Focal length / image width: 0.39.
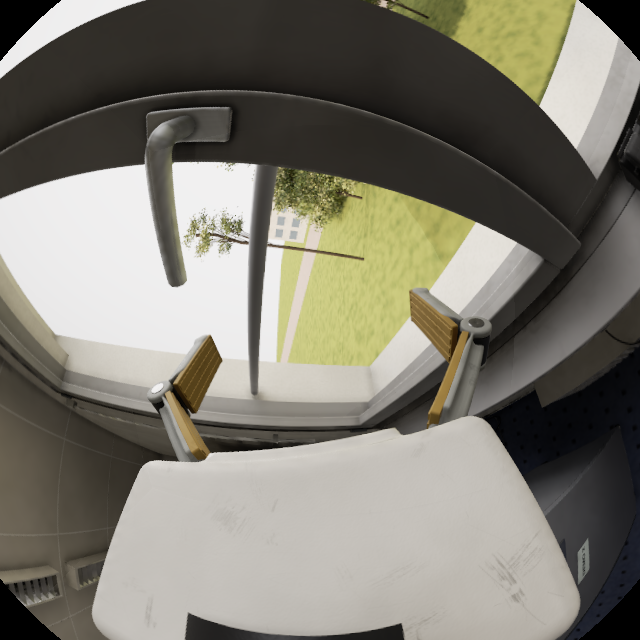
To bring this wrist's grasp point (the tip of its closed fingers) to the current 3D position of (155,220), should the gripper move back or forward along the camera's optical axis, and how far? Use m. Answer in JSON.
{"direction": "back", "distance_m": 0.039}

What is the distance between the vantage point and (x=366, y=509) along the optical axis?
1.37 inches

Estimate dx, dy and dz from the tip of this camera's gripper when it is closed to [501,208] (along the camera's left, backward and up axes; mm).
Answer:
(-202, -26, 125)

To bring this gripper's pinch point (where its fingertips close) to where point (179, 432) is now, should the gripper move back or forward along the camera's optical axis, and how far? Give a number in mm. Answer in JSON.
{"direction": "back", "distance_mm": 88}

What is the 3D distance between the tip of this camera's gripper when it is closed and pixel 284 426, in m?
0.76

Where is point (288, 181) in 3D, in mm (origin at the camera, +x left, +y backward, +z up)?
(1655, -11574, 7276)

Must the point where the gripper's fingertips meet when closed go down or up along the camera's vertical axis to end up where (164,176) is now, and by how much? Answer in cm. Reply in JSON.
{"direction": "up", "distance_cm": 9.2}

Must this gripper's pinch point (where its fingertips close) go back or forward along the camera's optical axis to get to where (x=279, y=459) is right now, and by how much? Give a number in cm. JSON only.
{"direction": "back", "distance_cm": 12.1}

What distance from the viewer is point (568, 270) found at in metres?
0.28

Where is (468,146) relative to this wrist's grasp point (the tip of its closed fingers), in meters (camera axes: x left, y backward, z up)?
(-0.161, -0.008, 0.185)

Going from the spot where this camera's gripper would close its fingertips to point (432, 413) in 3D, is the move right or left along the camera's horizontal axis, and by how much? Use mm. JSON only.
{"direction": "right", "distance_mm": 44}

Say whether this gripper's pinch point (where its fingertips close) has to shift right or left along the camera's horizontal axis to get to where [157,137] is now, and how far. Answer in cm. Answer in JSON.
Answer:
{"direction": "left", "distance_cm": 8.7}

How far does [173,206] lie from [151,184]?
0.02 metres

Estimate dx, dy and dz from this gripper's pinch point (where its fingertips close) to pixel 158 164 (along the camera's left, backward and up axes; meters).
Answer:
(0.088, 0.069, 0.096)

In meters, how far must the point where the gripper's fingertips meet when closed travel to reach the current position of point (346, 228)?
16.63

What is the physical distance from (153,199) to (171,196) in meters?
0.01

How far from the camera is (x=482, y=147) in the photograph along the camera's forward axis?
0.585 ft

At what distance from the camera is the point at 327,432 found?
0.92m

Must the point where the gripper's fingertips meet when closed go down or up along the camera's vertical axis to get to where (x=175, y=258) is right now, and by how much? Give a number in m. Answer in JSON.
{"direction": "up", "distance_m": 0.052}

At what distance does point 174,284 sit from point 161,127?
12.4 centimetres
